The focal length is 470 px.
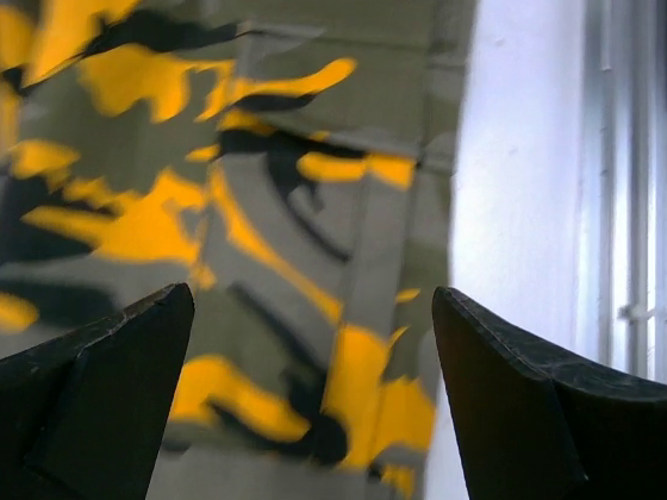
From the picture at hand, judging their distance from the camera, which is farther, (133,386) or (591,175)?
(591,175)

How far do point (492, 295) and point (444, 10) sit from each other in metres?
0.159

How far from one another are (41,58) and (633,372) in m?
0.347

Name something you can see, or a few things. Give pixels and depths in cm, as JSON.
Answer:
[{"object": "cloth", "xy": [253, 193], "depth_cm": 23.6}]

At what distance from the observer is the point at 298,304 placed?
0.233 meters

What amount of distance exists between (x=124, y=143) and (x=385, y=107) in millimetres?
130

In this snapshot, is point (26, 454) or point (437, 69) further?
point (437, 69)

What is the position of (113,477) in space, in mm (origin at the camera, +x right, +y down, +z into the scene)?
(-46, 48, 98)

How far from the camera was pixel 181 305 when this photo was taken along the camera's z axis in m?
0.141

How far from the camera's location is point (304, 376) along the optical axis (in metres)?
0.229

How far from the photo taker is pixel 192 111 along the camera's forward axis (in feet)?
0.762

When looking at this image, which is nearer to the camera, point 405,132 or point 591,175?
point 405,132

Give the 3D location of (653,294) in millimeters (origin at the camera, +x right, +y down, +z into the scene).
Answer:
(184, 26, 270)

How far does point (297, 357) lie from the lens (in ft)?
0.754

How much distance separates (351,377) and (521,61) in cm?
20.7

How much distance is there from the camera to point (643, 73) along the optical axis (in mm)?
285

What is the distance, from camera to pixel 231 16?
0.774 feet

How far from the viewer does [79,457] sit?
85 millimetres
